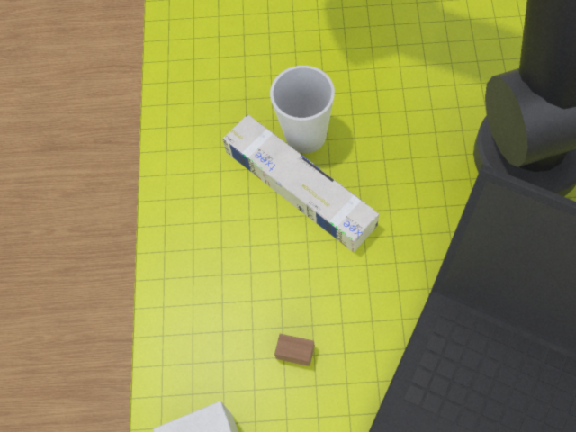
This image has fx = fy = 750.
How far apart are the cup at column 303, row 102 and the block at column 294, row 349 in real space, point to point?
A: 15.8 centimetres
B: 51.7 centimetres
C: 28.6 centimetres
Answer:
C
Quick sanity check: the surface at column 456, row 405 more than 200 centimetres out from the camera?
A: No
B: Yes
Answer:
A
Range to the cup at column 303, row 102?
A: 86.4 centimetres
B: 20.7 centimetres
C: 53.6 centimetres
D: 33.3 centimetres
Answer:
A
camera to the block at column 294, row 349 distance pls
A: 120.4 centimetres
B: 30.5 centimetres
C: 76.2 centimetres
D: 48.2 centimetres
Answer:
C
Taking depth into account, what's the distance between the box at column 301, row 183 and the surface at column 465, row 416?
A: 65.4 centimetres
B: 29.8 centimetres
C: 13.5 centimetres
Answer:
B
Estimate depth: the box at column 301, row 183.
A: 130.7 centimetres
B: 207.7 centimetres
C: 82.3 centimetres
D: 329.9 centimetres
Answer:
C
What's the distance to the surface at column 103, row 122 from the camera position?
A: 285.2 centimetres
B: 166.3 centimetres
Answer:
B
